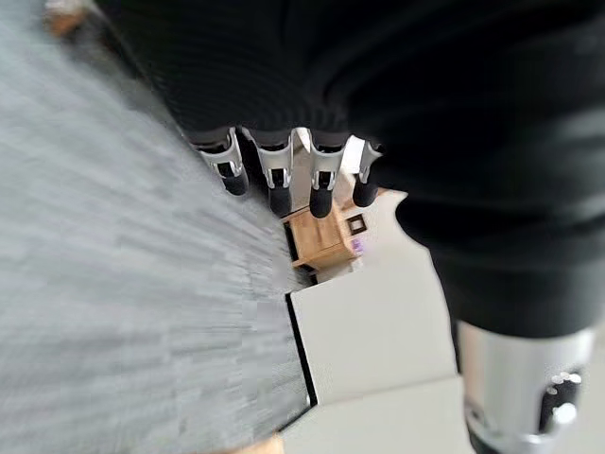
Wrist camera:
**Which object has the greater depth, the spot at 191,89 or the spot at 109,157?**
The spot at 109,157

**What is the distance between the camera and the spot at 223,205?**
Approximately 58.2 inches

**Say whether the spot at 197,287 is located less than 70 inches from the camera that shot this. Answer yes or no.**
Yes

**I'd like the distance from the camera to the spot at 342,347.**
Approximately 60.5 inches

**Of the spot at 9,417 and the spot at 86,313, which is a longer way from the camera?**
The spot at 86,313

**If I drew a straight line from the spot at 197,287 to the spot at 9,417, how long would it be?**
Approximately 24.4 inches

